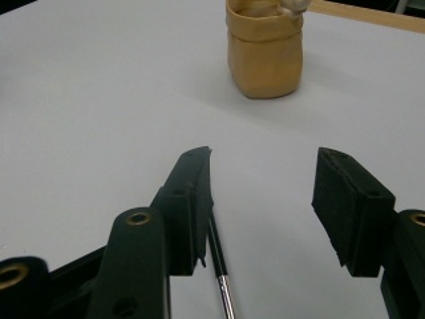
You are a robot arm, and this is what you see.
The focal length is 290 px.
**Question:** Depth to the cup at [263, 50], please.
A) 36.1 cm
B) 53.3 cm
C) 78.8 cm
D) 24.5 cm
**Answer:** D

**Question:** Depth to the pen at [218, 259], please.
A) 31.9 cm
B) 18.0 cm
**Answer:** B

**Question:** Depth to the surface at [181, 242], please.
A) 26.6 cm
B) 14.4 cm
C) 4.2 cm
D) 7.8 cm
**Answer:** D

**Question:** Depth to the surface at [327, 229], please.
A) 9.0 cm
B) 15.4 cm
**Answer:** A

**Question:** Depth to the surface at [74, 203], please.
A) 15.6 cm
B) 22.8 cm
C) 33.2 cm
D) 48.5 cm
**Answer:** B

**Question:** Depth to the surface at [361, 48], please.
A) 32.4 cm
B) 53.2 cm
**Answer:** A

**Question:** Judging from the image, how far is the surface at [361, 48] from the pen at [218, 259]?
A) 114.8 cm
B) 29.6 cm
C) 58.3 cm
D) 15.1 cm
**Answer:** B

